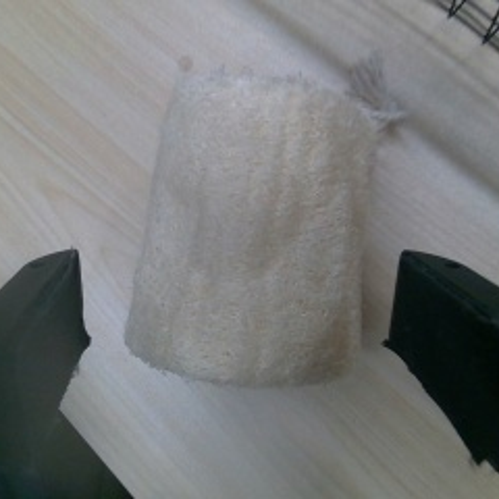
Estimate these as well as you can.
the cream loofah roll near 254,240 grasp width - 5.7cm.
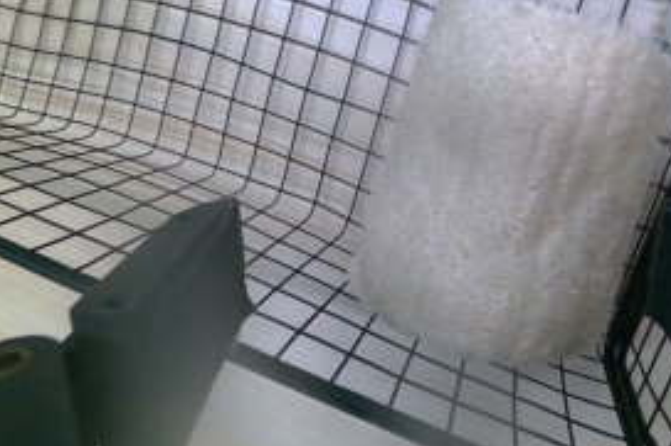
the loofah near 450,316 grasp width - 6.2cm.
